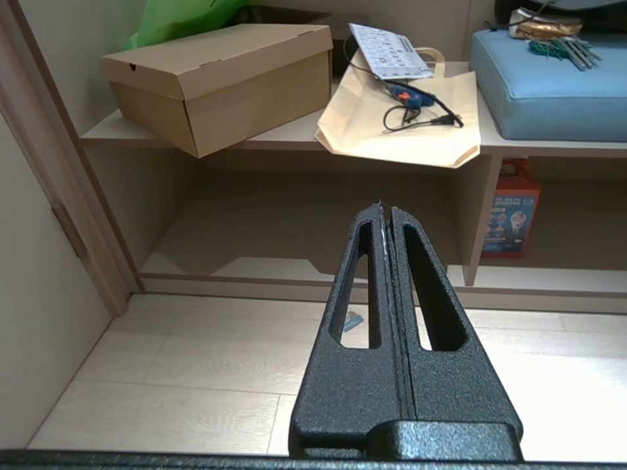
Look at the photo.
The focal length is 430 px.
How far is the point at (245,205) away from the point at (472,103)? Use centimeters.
67.5 cm

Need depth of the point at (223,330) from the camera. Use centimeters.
97.0 cm

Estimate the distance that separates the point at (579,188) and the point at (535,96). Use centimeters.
65.5 cm

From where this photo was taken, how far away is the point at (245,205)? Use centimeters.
122.8 cm

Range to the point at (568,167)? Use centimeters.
120.8 cm

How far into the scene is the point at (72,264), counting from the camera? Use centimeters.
89.4 cm

